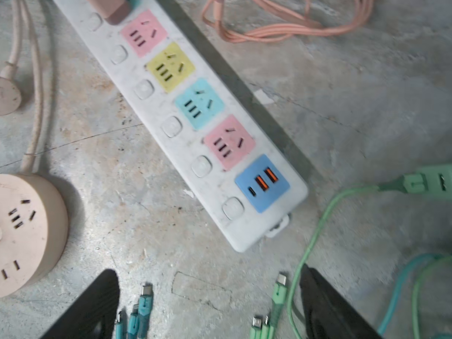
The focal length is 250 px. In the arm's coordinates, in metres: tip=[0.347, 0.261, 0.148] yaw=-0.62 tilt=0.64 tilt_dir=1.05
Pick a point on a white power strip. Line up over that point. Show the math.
White power strip: pixel (247, 187)
Spot straight below the gripper: (215, 224)
Gap right in the image: about 0.027 m
Gap up in the image: about 0.033 m
Image right, in the arm's axes = (cos(yaw), sin(yaw)) = (cos(-0.62), sin(-0.62)) = (0.814, -0.581)
Image up, in the arm's axes = (-sin(yaw), cos(yaw)) = (0.581, 0.814)
Move = gap right * image right + gap up * image up = 0.027 * (0.814, -0.581) + 0.033 * (0.581, 0.814) = (0.041, 0.011) m
Target = tip + move = (0.347, 0.261) + (0.041, 0.011) = (0.388, 0.272) m
Length of the move = sqrt(0.041^2 + 0.011^2) = 0.042 m
Lined up before the move (within 0.02 m)? 0.042 >= 0.02, so no
